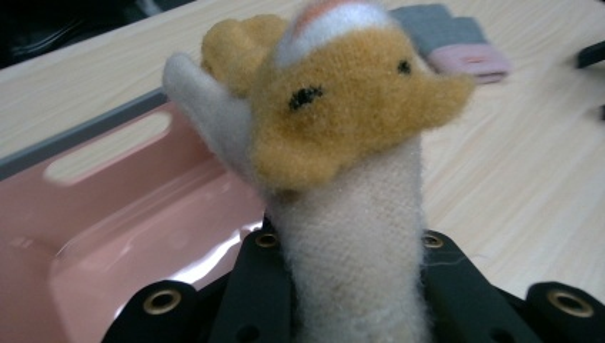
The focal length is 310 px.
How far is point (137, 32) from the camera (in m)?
0.38
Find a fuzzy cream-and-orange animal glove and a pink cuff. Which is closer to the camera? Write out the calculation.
Fuzzy cream-and-orange animal glove: at (314, 125), depth ≈ 6.1 cm
Pink cuff: at (475, 60), depth ≈ 35.2 cm
Comparison: 6.1 < 35.2
Closer to the camera: fuzzy cream-and-orange animal glove
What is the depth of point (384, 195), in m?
0.07
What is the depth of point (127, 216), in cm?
25.2
